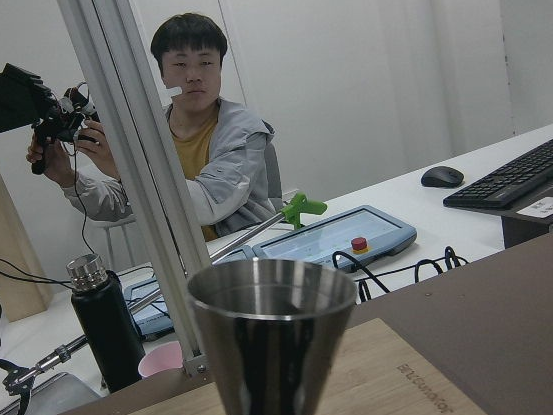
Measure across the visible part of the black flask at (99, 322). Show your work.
Actual size ≈ 6.6 cm
Opposite edges: (83, 329), (128, 311)
Apparent size = √((128 − 83)² + (329 − 311)²) = 48 px
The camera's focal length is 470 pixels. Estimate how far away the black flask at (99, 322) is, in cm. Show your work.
Distance from the camera = focal length × actual size ÷ apparent size = 470 × 6.6 ÷ 48 = 64.6 cm
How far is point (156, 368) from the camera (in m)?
0.626
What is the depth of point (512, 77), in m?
1.913
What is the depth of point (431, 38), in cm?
221.3
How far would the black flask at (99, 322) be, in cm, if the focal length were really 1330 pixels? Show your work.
Distance from the camera = focal length × actual size ÷ apparent size = 1330 × 6.6 ÷ 48 = 182.9 cm
